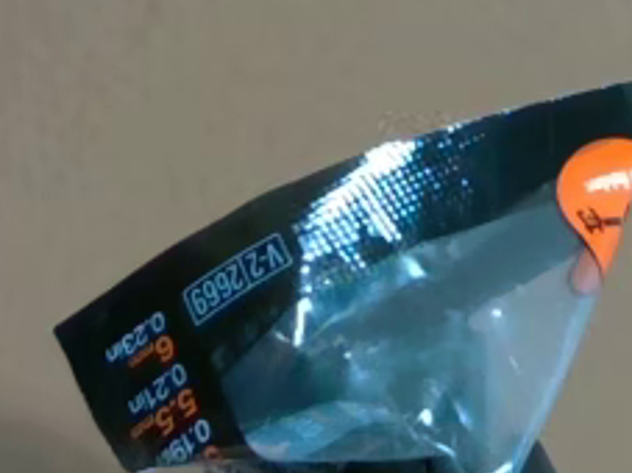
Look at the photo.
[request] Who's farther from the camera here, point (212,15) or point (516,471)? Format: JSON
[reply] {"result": "point (212,15)"}
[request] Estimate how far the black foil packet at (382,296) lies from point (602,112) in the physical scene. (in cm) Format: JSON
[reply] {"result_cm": 3.2}
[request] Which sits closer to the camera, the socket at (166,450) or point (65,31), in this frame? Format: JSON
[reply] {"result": null}
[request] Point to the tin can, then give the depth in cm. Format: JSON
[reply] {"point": null, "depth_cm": null}
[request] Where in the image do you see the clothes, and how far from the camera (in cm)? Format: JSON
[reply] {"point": null, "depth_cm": null}
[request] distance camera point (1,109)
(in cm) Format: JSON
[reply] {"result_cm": 25.7}
